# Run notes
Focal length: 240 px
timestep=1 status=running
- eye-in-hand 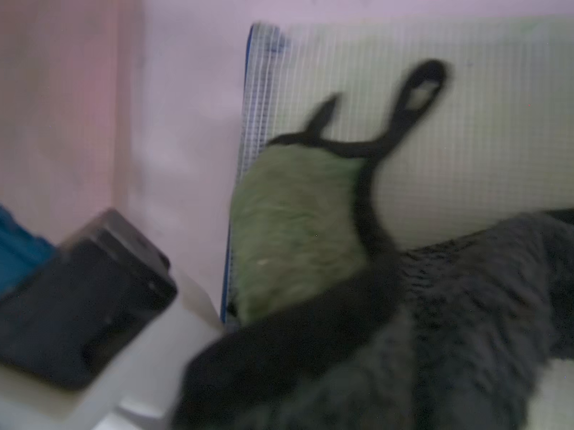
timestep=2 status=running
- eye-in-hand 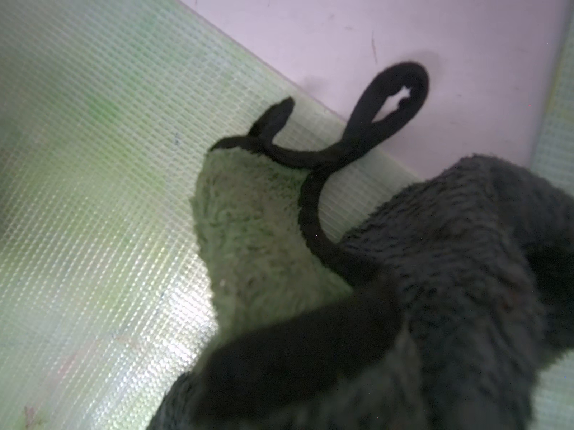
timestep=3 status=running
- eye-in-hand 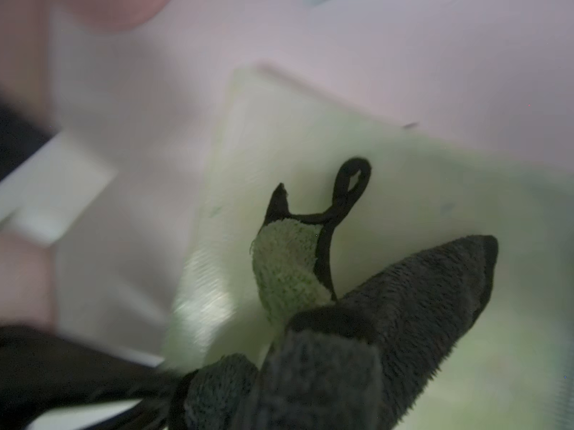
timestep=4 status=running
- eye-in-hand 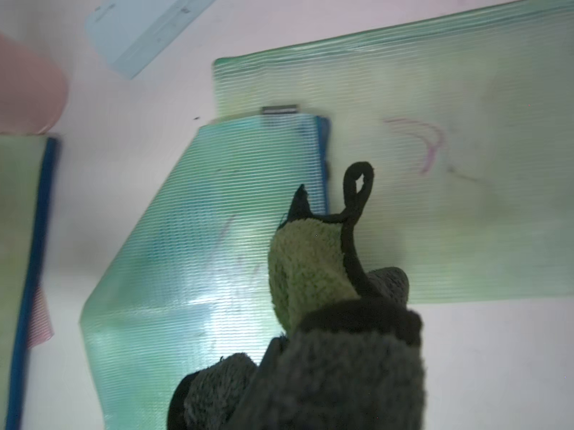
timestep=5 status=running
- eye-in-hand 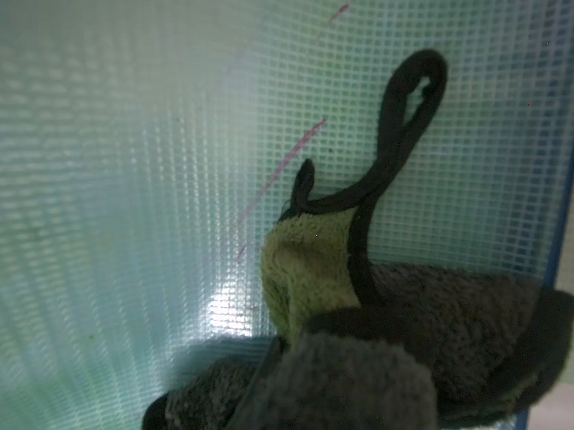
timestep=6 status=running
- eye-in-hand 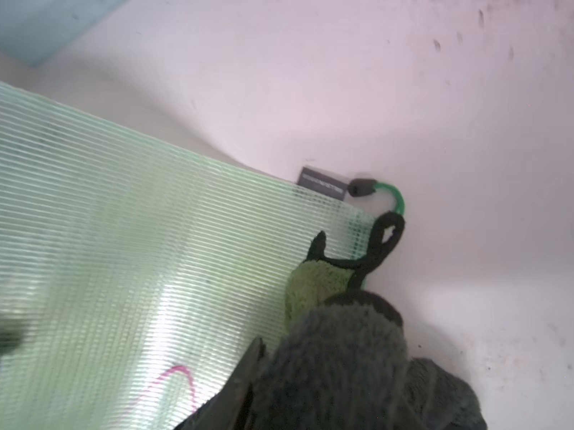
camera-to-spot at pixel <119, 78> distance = 19.0 centimetres
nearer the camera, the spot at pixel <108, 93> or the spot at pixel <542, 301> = the spot at pixel <542, 301>
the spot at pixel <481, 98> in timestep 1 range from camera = 10.2 centimetres
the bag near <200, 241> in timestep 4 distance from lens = 24.5 centimetres
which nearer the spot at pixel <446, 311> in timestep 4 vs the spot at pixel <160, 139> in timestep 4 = the spot at pixel <446, 311> in timestep 4
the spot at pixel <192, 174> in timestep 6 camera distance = 17.6 centimetres
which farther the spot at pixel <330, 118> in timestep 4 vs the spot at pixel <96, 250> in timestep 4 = the spot at pixel <96, 250> in timestep 4
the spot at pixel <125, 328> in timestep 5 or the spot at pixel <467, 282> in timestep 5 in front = the spot at pixel <467, 282> in timestep 5
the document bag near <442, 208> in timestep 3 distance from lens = 14.3 centimetres
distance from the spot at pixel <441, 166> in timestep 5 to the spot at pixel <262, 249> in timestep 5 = 7.3 centimetres
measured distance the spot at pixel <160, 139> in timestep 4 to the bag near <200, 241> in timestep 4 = 11.2 centimetres
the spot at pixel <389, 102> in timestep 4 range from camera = 21.9 centimetres
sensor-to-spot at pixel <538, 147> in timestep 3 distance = 14.1 centimetres
